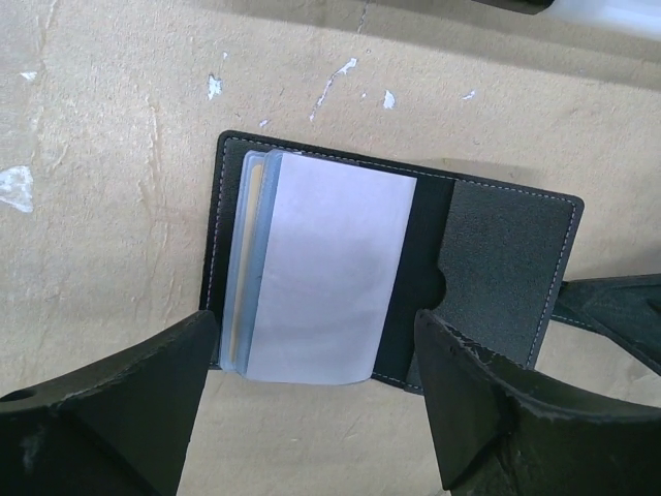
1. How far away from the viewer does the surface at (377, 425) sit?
8.3 inches
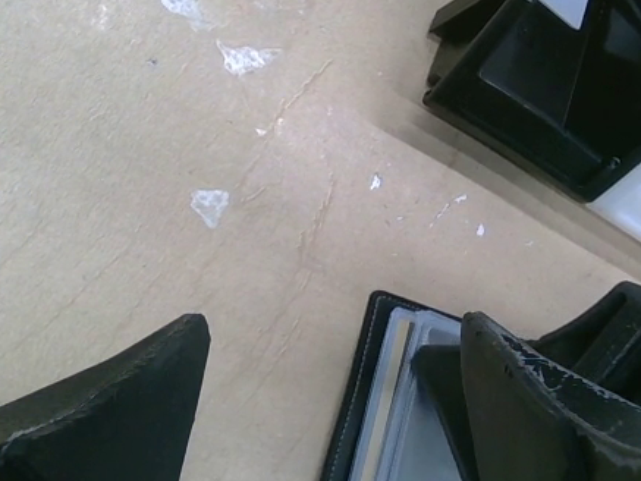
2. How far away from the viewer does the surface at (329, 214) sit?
11.0 inches
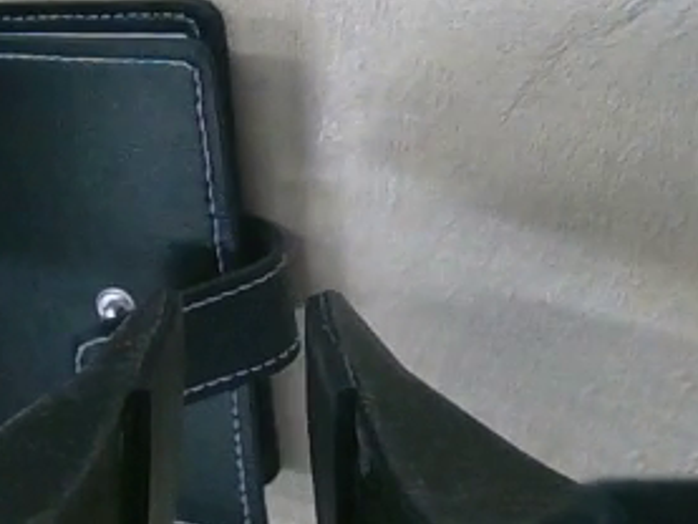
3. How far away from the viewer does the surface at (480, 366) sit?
7.2 inches
